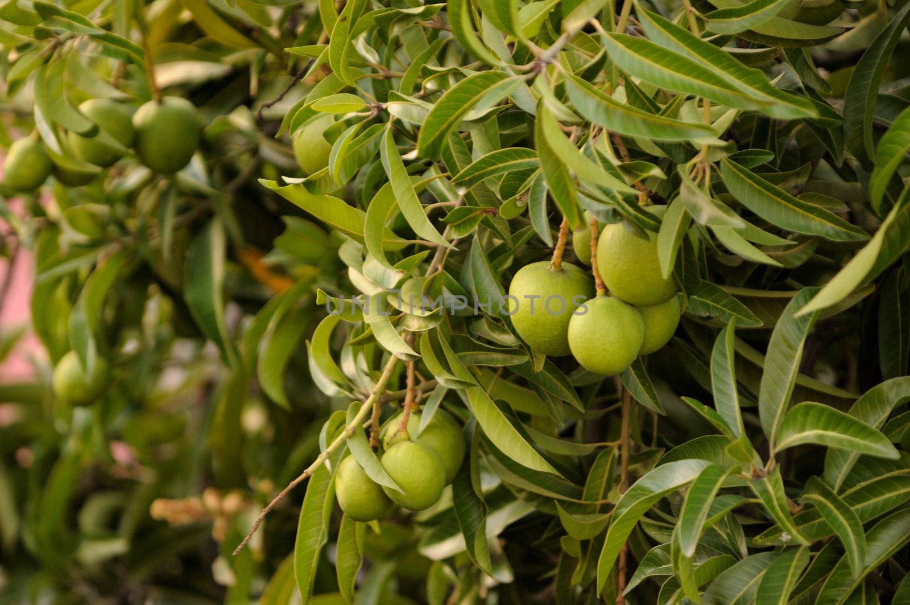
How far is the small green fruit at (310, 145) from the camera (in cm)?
194.6
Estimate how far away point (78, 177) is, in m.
2.224
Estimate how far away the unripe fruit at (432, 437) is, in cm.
187.0
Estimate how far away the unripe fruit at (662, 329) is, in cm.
178.5
